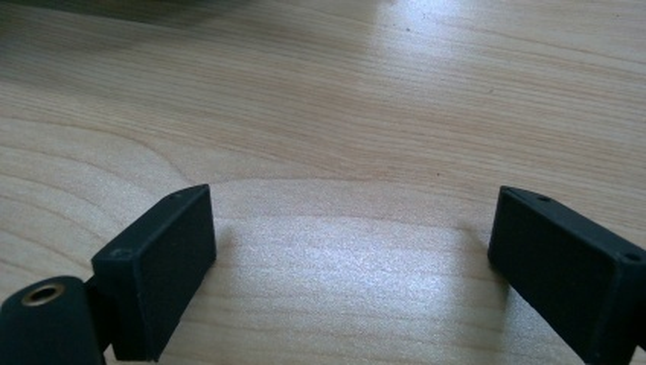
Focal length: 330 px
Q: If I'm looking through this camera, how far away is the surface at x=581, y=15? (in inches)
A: approximately 6.2 in
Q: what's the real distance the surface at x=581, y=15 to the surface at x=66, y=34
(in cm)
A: approximately 24.0 cm
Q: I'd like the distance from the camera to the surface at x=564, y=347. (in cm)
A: approximately 9.1 cm
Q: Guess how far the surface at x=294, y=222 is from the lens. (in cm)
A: approximately 10.7 cm
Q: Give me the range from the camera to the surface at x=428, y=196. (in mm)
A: approximately 113 mm
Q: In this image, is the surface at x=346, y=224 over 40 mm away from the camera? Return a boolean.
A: true
